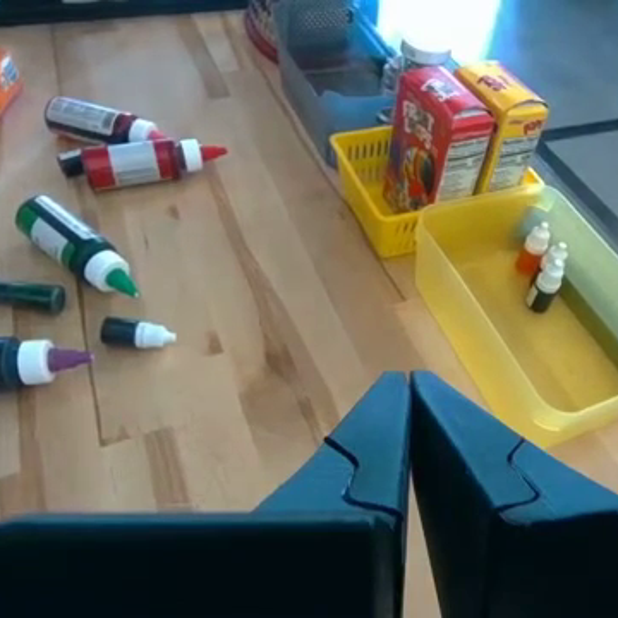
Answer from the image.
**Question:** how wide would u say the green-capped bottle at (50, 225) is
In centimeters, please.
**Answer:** Roughly 3.1 cm.

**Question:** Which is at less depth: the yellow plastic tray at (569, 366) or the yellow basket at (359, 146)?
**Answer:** The yellow plastic tray is closest.

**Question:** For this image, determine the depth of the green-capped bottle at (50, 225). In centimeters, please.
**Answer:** It's 40.2 cm away.

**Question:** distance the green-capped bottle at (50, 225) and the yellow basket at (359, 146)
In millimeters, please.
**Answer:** 250 mm

